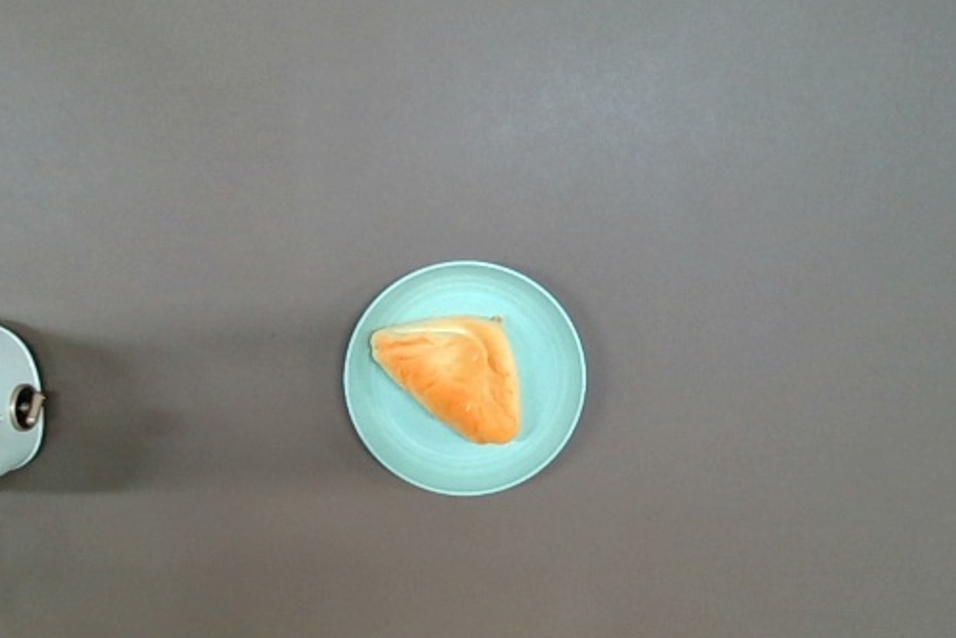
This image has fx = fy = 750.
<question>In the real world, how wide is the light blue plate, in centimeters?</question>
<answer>Approximately 20.1 cm.</answer>
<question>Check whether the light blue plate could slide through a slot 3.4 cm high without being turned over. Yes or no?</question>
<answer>Yes.</answer>
